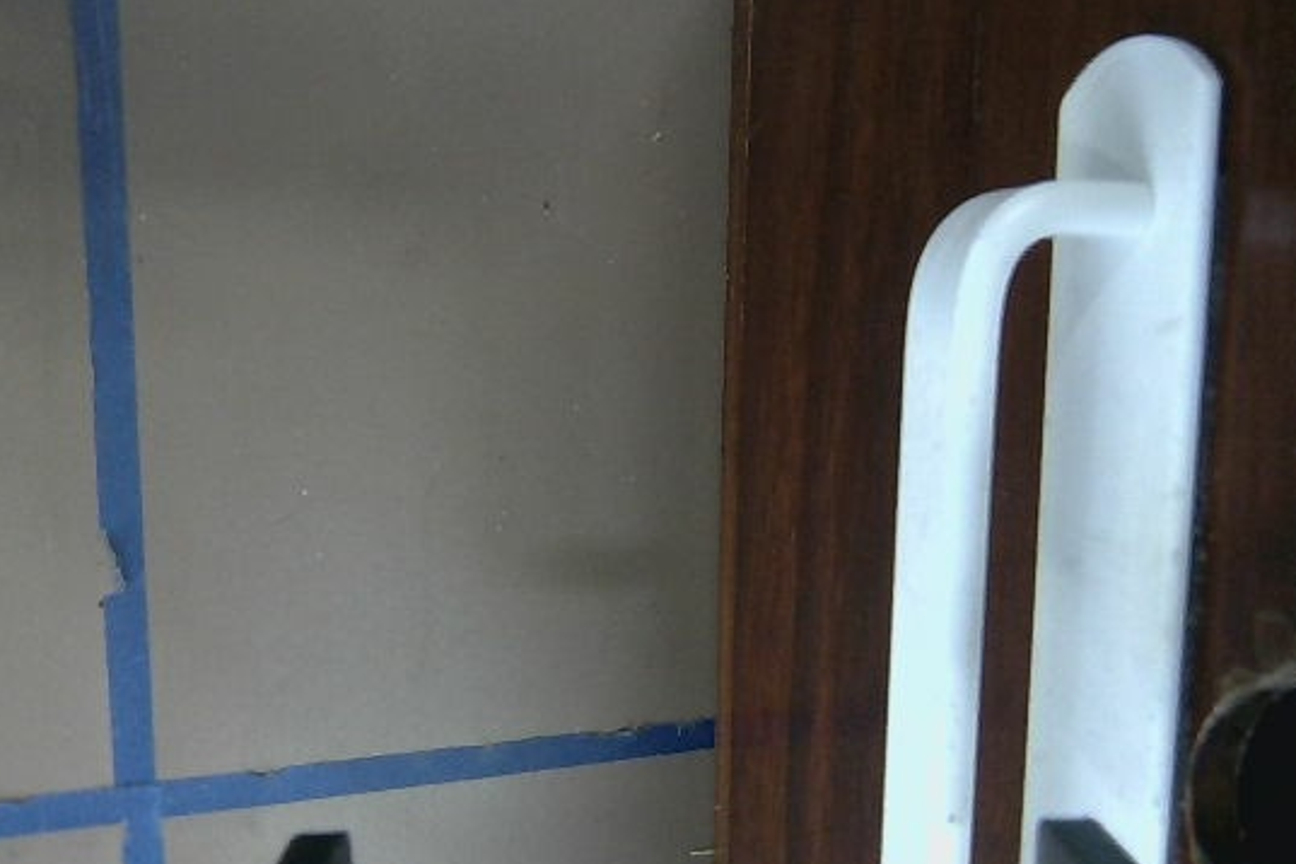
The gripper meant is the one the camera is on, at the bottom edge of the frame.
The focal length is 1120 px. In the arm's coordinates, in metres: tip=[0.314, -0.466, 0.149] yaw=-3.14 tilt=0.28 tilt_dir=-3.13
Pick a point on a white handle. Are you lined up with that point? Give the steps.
White handle: at (1125, 206)
Going straight down, the gripper lands at: (494, 605)
Offset right in the image ~ 0.059 m
Offset up in the image ~ 0.090 m
Image right, in the arm's axes = (cos(yaw), sin(yaw)) = (cos(-3.14), sin(-3.14)) = (-1.000, -0.002)
Image up, in the arm's axes = (-sin(yaw), cos(yaw)) = (0.002, -1.000)
Move = offset right * image right + offset up * image up = 0.059 * (-1.000, -0.002) + 0.090 * (0.002, -1.000) = (-0.059, -0.090) m
New position = tip + move = (0.314, -0.466) + (-0.059, -0.090) = (0.255, -0.556) m
Length of the move = sqrt((-0.059)**2 + (-0.090)**2) = 0.108 m
Lined up (within 0.02 m)? 0.108 >= 0.02, so no
